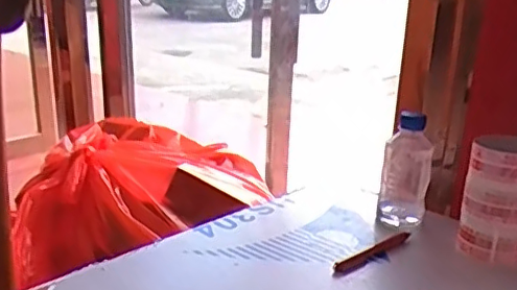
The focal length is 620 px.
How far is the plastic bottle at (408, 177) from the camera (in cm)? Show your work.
Endpoints: (413, 111), (398, 229)
Physical size: about 15.4 cm
Apparent size = sqrt((413 - 398)^2 + (229 - 111)^2) = 119 px
Depth = focal length * physical size / apparent size = 620 * 15.4 / 119 = 80.2 cm
